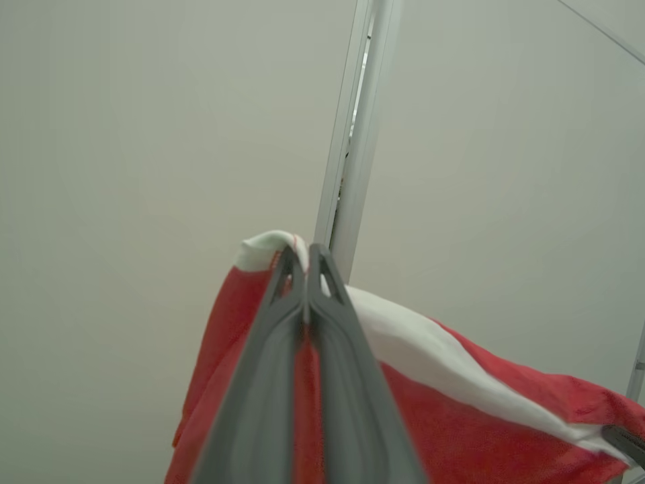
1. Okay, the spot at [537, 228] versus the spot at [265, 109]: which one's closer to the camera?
spot at [265, 109]
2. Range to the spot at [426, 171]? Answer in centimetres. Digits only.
56.2
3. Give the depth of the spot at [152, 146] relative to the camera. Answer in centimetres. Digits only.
38.5
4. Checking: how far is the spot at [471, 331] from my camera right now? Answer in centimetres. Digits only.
64.7
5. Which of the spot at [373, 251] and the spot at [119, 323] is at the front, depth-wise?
spot at [119, 323]
